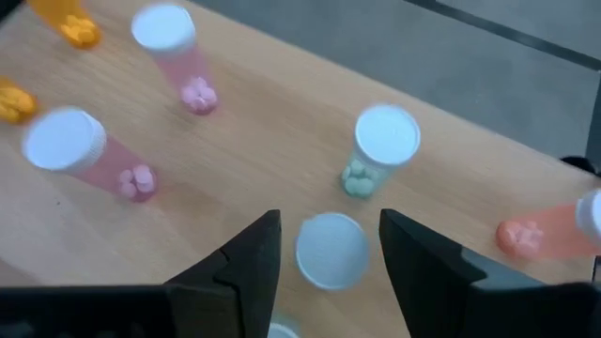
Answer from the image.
In the camera's picture, would you move the gripper up or down to point at the pink bottle near (69, 146)? Answer: Up
How far do I need to slide sideways to line up with the pink bottle near (69, 146)? Answer: 101 millimeters left
What's the along-axis gap between the gripper tips and the pink bottle near (69, 146)? Answer: Roughly 15 millimeters
